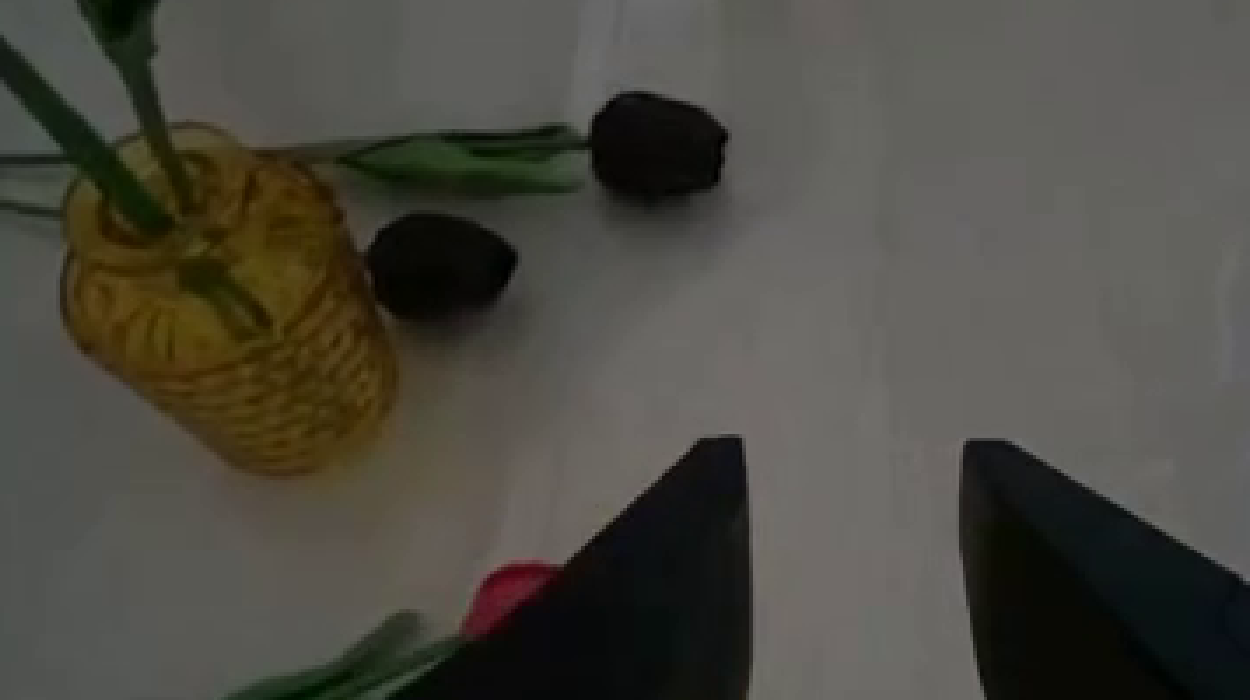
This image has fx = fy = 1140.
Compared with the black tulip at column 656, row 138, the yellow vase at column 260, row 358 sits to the left in the photo.
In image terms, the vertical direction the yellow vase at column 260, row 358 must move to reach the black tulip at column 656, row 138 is up.
